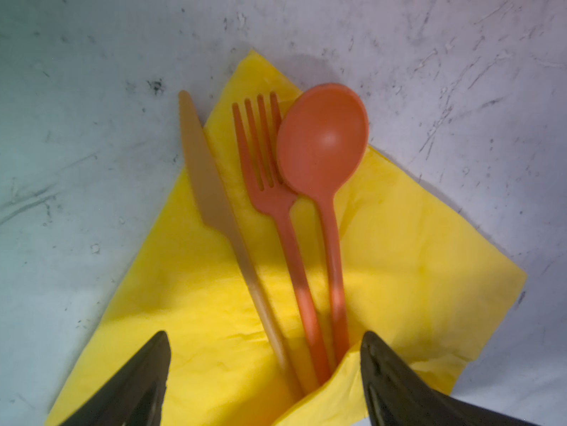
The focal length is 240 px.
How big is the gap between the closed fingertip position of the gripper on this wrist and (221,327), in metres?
0.038

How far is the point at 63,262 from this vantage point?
102 millimetres

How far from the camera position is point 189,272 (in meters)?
0.112

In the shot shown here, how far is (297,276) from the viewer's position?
12.1 cm

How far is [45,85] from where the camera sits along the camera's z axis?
0.284ft

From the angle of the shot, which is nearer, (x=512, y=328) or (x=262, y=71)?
(x=262, y=71)

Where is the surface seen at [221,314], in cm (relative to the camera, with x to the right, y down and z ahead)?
(-3.2, 4.8, 12.1)

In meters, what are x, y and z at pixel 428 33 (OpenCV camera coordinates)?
(0.066, -0.076, 0.113)

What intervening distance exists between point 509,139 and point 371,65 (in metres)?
0.087

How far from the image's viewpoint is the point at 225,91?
0.327 feet

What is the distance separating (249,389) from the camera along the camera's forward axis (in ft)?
0.442

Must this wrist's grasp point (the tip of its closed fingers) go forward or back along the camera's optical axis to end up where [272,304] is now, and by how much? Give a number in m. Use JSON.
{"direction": "forward", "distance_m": 0.032}

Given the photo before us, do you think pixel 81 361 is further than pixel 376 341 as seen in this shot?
Yes

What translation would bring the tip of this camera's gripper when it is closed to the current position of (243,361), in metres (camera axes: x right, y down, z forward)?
(-0.015, 0.026, 0.035)

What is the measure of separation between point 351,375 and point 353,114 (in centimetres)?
12.4

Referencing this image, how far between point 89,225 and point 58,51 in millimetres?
65

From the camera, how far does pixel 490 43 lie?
0.395 ft

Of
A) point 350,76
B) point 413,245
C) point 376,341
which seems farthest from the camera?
point 413,245

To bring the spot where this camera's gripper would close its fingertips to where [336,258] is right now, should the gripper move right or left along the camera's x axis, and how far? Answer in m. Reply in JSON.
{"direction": "right", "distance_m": 0.033}

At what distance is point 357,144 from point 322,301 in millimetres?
77

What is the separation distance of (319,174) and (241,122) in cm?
4.0

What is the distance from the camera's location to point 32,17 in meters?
0.081

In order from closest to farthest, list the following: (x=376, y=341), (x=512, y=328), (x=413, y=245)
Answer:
(x=376, y=341) → (x=413, y=245) → (x=512, y=328)

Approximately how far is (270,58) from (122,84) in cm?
6.2

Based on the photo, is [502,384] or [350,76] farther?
[502,384]

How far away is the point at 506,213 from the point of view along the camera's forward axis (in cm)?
14.6

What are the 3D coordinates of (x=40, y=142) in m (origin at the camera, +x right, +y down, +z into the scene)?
(-0.099, -0.027, 0.090)
